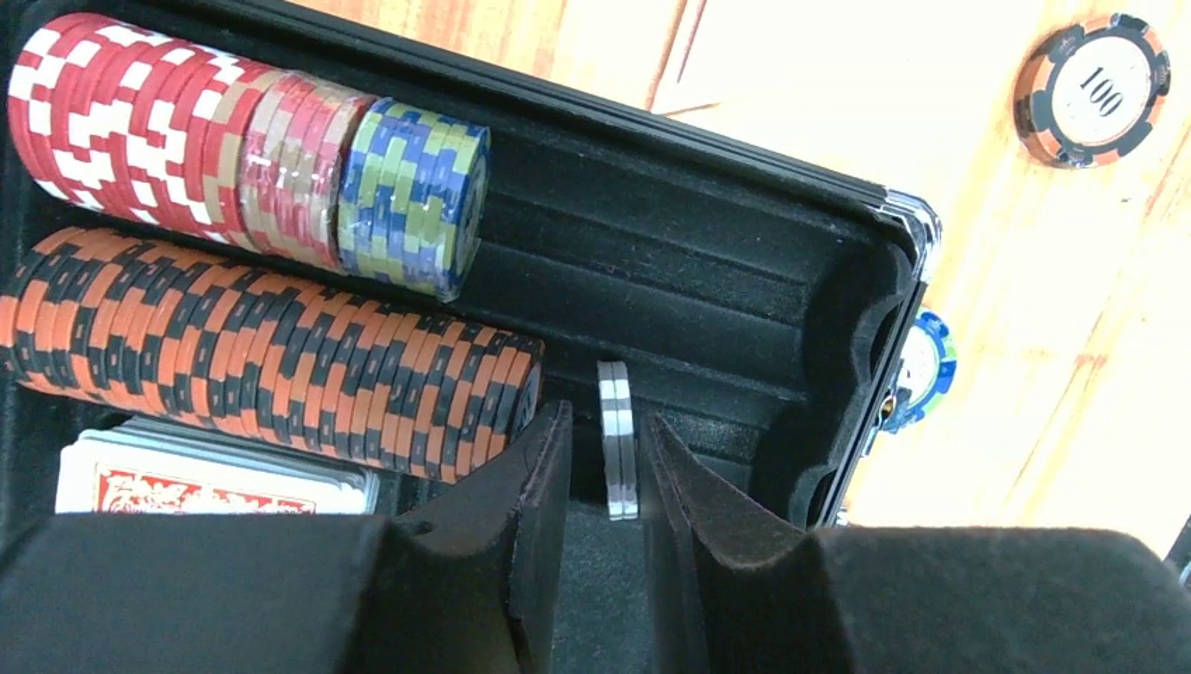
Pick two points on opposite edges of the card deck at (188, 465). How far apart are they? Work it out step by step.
Actual span ≈ 6.0 cm
Endpoints: (61, 465), (321, 466)
Apparent span = √((321 − 61)² + (466 − 465)²) = 260 px
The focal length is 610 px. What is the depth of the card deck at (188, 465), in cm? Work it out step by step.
Distance from the camera = focal length × actual span ÷ apparent span = 610 × 6.0 ÷ 260 = 14.1 cm
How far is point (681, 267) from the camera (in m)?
0.167
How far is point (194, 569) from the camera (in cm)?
3.2
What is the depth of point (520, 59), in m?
0.158
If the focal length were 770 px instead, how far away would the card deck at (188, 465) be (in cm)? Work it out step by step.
Distance from the camera = focal length × actual span ÷ apparent span = 770 × 6.0 ÷ 260 = 17.8 cm
